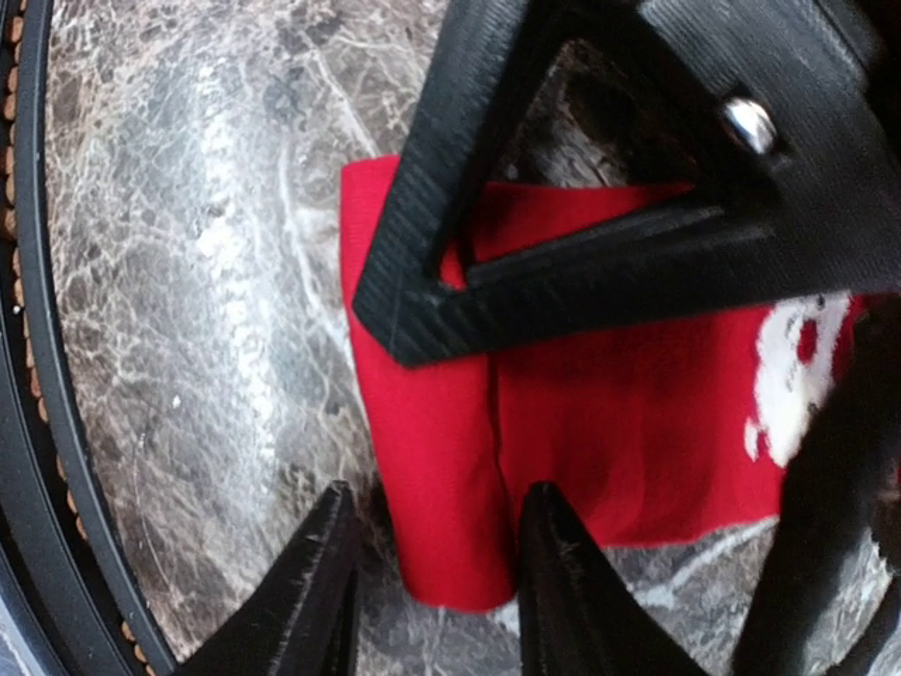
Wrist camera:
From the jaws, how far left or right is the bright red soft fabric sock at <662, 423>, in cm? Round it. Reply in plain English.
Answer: Lining my fingers up with the bright red soft fabric sock at <662, 423> takes a sideways move of 5cm to the right.
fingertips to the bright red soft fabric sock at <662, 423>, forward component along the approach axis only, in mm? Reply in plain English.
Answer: The gripper's remaining advance to be level with the bright red soft fabric sock at <662, 423> is 21mm.
